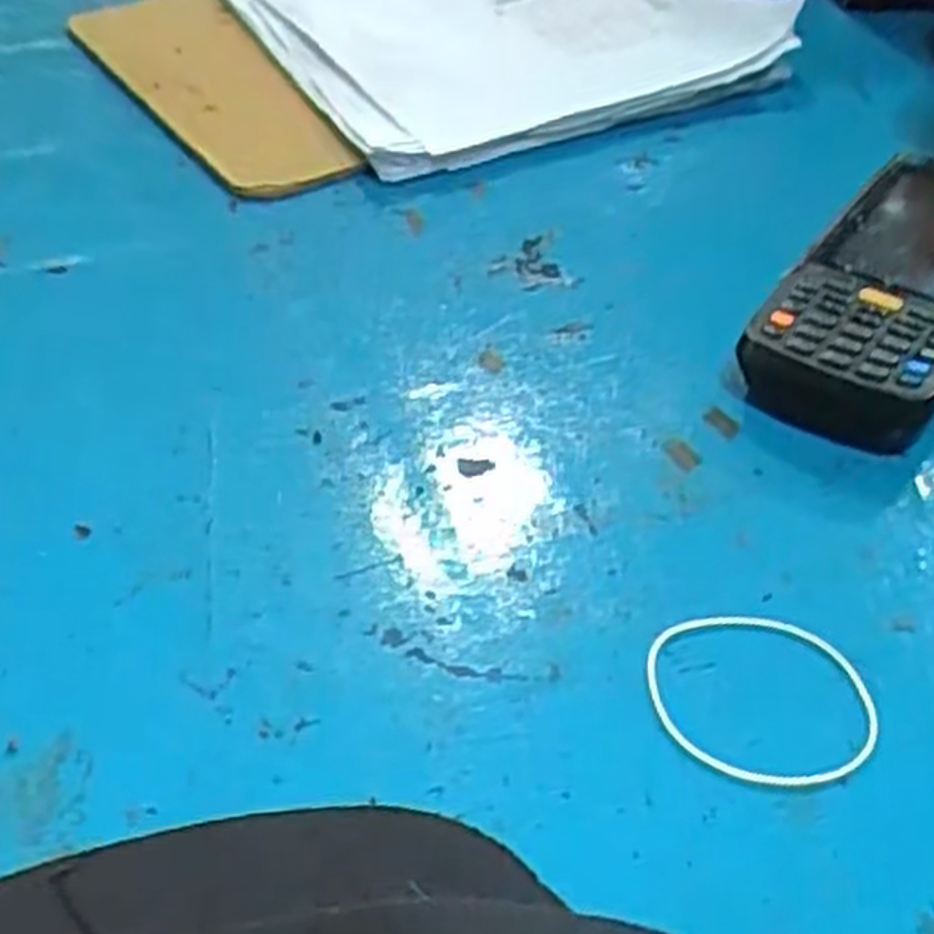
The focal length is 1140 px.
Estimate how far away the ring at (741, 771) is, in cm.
29.6
